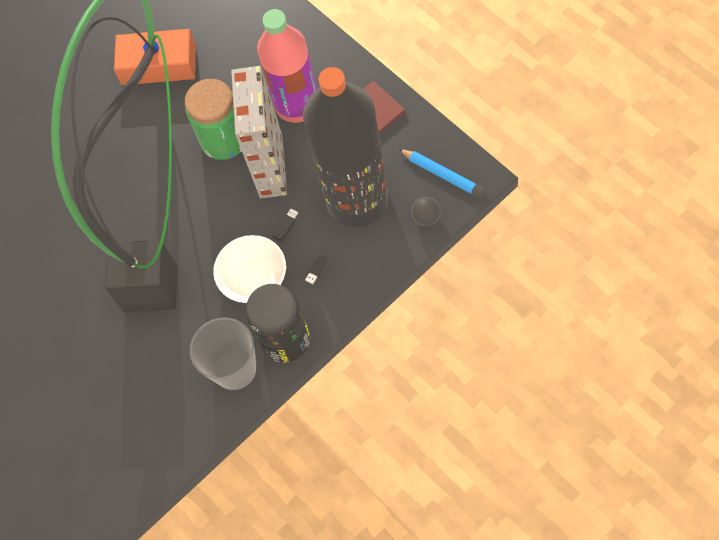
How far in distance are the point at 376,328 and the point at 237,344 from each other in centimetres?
74.0

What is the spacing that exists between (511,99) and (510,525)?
0.882 metres

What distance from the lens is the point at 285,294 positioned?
1.428 meters

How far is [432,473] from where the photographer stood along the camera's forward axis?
2117mm

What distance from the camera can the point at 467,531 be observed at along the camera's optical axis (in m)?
2.071

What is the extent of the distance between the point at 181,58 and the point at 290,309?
1.553 ft

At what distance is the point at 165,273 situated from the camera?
152.4cm

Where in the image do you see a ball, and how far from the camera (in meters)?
(425, 211), 1.553 meters

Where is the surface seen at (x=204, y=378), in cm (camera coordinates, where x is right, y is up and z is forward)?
(-20.5, -14.4, 153.0)

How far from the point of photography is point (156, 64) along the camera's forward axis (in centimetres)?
167.7

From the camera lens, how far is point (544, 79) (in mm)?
2419

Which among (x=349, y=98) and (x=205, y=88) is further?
(x=205, y=88)

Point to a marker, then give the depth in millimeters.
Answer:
(444, 173), 1598 millimeters

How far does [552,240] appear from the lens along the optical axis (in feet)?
7.464

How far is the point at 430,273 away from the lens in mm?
2272

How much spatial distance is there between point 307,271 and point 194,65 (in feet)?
1.242

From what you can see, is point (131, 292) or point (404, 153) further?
point (404, 153)

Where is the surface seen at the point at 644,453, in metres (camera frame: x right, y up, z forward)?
(0.517, -0.332, 2.096)

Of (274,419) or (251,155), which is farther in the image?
(274,419)
